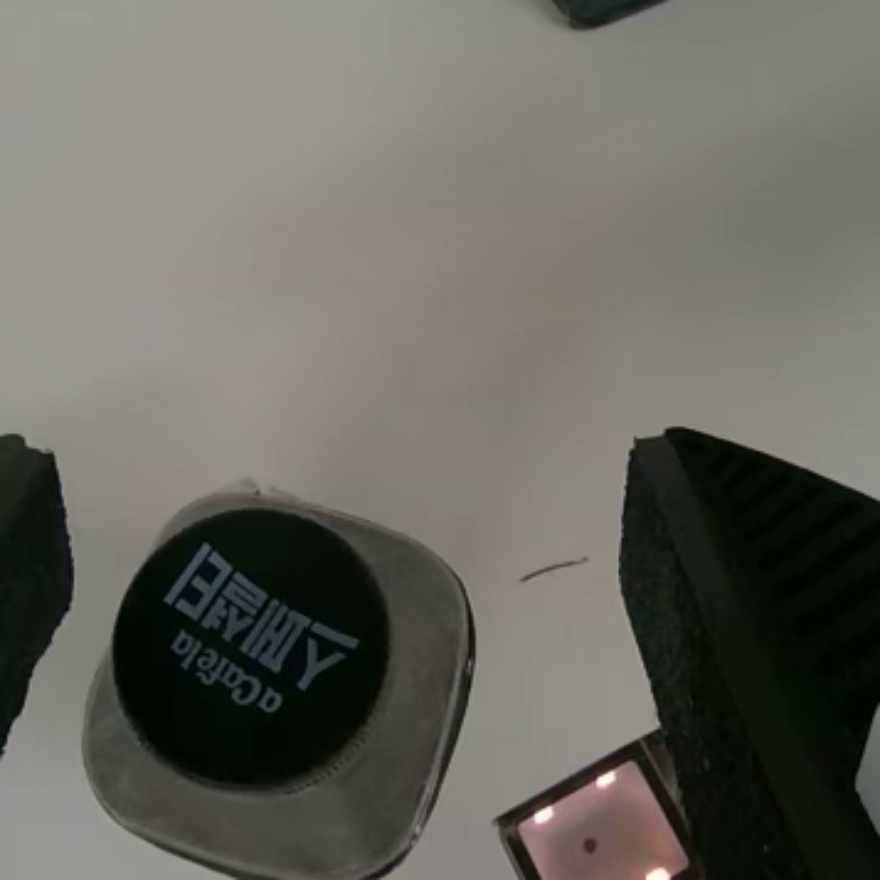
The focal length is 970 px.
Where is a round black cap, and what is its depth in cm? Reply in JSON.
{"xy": [252, 622], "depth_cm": 13.3}
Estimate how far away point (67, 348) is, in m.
0.325
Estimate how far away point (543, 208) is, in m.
0.351
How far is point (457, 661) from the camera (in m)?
0.168
